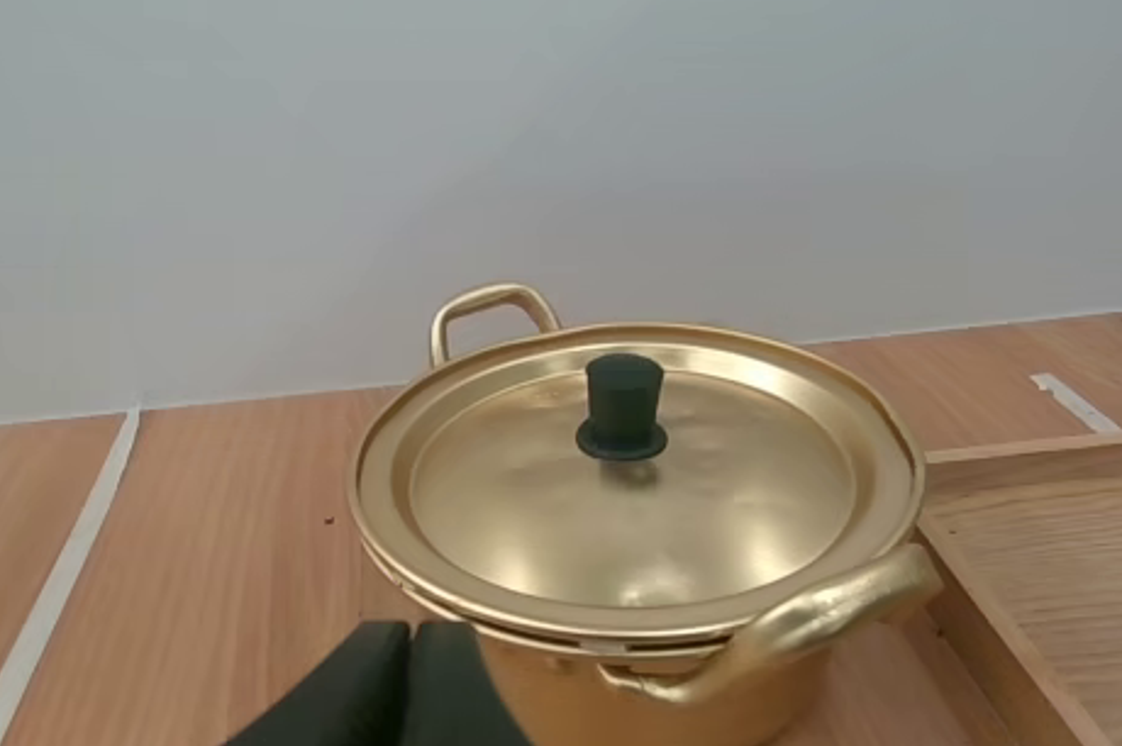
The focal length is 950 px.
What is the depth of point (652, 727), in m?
0.250
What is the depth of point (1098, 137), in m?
0.464
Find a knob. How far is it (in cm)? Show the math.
Pixel: (618, 405)
Edge pixels: (621, 354), (621, 461)
Size in the image = 461 - 354 = 107 px
Physical size ~ 3.2 cm
Distance = focal length * physical size / size in the image = 950 * 3.2 / 107 = 28.4 cm
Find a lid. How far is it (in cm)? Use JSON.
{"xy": [696, 503], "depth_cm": 26.2}
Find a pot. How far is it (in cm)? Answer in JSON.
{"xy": [686, 715], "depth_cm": 24.7}
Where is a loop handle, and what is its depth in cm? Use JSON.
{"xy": [806, 618], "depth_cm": 20.1}
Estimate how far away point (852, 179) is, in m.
0.462
